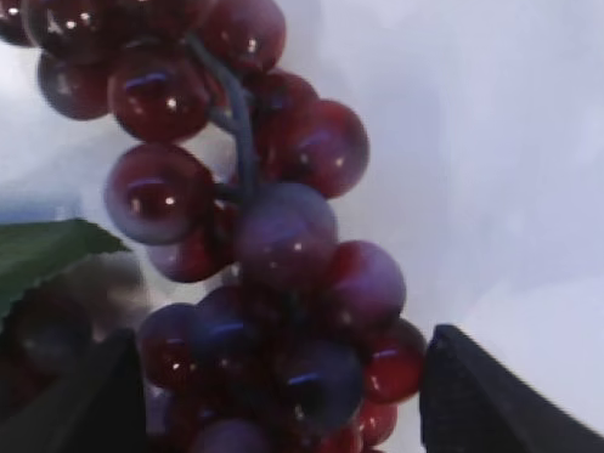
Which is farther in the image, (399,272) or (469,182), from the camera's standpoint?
(469,182)

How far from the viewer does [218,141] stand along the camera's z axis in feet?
0.451

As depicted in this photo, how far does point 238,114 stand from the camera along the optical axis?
0.352ft

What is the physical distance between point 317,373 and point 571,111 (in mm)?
78

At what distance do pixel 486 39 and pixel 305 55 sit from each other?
0.038 meters

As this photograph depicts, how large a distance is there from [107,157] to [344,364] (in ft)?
0.251

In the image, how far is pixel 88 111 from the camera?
4.85 inches

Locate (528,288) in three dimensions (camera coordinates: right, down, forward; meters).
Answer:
(0.053, 0.015, 0.143)

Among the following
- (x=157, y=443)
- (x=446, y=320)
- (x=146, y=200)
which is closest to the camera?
(x=146, y=200)

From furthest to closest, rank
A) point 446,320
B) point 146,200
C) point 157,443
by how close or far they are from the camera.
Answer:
1. point 446,320
2. point 157,443
3. point 146,200

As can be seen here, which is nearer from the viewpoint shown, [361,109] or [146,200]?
[146,200]

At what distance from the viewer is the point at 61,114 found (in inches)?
4.98

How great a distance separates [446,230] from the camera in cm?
14.0

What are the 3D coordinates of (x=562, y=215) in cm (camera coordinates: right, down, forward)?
(5.8, -0.2, 13.7)

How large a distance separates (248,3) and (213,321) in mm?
61

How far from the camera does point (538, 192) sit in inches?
5.35

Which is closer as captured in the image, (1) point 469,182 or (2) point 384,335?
(2) point 384,335

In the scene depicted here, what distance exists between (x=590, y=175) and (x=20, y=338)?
0.127 m

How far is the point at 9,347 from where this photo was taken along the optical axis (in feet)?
0.403

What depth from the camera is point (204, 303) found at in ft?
0.389

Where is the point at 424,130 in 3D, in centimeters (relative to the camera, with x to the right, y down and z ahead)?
(2.7, -2.1, 13.4)

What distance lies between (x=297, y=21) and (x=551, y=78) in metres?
0.055

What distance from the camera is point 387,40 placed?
12.8cm
